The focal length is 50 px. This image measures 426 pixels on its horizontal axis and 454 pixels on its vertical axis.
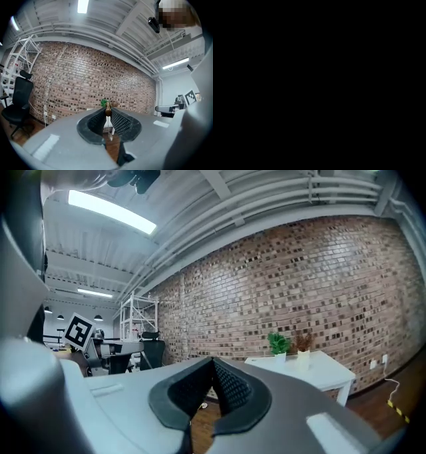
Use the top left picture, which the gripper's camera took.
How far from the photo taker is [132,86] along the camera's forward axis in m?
1.614

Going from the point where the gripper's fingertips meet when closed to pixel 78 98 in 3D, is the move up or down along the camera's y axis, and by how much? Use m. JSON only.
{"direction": "down", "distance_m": 0.255}

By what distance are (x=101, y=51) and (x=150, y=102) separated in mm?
3148

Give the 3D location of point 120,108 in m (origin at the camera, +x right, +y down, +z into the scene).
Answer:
(0.375, 0.687, 1.330)

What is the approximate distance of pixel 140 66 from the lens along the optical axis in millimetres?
2021

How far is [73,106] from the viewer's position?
0.901 m

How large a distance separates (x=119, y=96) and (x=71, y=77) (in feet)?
4.190

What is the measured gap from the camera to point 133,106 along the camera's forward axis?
1.522 meters

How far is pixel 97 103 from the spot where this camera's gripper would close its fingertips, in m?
1.102

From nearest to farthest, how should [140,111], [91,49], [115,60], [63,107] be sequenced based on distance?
[63,107] < [91,49] < [115,60] < [140,111]

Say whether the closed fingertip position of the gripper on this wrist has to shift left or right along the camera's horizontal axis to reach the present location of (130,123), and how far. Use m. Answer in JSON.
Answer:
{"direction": "right", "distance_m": 0.020}

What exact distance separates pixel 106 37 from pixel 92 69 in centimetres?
92.2

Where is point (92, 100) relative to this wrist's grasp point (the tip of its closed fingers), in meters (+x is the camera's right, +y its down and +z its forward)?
(-0.335, 0.318, 0.975)

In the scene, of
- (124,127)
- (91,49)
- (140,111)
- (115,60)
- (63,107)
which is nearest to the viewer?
(124,127)

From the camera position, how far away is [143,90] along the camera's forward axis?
1881mm

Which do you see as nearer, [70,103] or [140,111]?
[70,103]

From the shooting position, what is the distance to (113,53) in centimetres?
148.6

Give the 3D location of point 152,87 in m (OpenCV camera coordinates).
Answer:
(2.594, 0.215, 2.322)

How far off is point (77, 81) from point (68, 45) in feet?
3.589

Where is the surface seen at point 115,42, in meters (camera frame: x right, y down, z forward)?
(0.225, -1.158, 1.144)

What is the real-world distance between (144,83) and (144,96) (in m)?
0.577

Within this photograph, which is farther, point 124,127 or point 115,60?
point 115,60

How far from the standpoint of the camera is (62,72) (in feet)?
2.921

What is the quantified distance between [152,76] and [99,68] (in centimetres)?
302.1

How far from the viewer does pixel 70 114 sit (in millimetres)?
839

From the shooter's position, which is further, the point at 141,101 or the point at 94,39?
the point at 141,101

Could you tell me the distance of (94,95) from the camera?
1.116 meters
